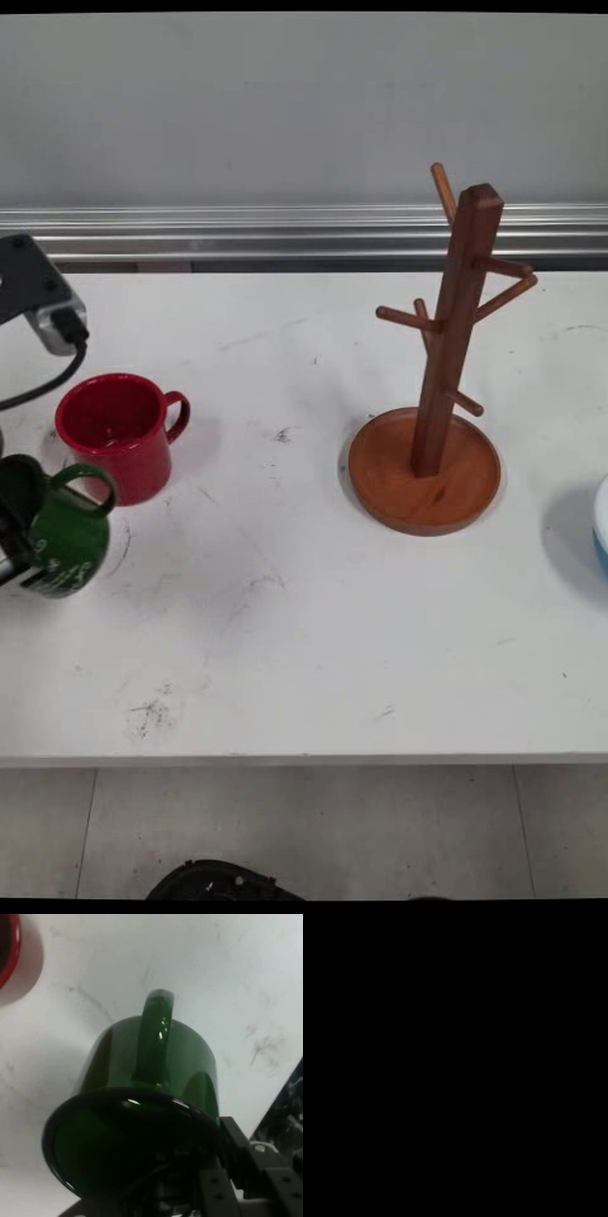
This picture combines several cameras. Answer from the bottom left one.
> Is the surface at (61,1186) more than 30 cm from where the picture was taken? (yes/no)
yes
> Could you estimate how far the surface at (233,1107) is from the camera (cm)?
34.9 cm
> i need the depth for the surface at (272,1029)
[cm]
34.1 cm
> Distance between the surface at (211,1031) and the surface at (38,995) please
[cm]
15.3 cm
> From the camera, how far is the surface at (38,995) (cm)?
33.2 cm
> Quick one: depth of the surface at (37,1009) (cm)?
33.3 cm
> what is distance between the surface at (61,1186) and the surface at (276,1142)
[cm]
45.0 cm
